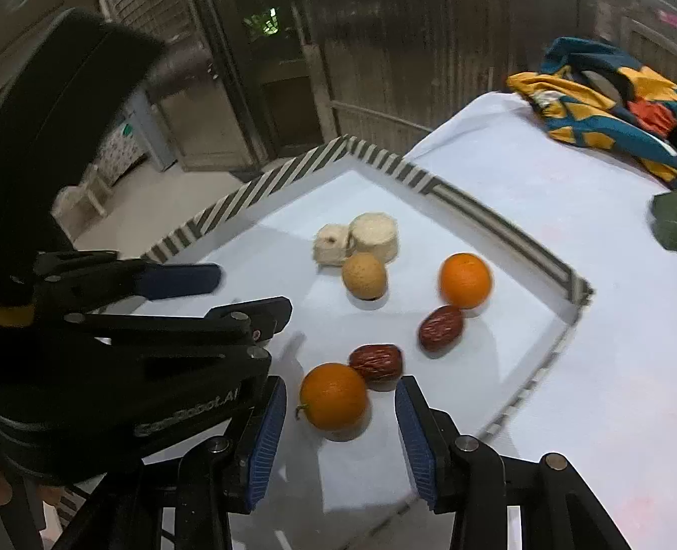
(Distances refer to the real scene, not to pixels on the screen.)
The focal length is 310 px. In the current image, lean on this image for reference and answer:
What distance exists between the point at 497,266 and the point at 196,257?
222mm

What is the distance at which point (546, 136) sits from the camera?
290 millimetres

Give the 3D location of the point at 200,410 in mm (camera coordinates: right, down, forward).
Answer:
(-36, 34, 68)

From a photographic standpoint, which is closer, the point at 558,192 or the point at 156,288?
the point at 156,288

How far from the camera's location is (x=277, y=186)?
241 millimetres

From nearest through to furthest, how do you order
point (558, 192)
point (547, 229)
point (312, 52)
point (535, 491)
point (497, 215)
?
point (535, 491), point (497, 215), point (547, 229), point (558, 192), point (312, 52)

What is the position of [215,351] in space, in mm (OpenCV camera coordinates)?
(-35, 21, 82)

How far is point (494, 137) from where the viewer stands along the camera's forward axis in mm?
292

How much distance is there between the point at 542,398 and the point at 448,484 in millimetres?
108

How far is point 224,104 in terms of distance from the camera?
149.8 centimetres

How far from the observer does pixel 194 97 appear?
5.079ft

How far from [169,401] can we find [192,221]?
0.599 ft

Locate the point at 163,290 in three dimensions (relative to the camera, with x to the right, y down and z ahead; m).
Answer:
(-0.094, 0.006, 0.148)

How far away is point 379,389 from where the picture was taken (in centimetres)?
15.0

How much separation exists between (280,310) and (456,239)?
13.2cm

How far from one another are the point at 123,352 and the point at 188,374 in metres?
0.018

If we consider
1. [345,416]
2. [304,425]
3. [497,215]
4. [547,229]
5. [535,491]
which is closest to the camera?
[535,491]

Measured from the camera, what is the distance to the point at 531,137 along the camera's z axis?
0.290 metres

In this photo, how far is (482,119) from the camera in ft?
1.083

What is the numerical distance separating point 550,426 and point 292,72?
174.8 cm

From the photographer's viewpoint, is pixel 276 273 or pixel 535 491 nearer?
pixel 535 491

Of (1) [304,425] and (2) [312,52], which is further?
(2) [312,52]

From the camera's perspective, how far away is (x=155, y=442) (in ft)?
0.184
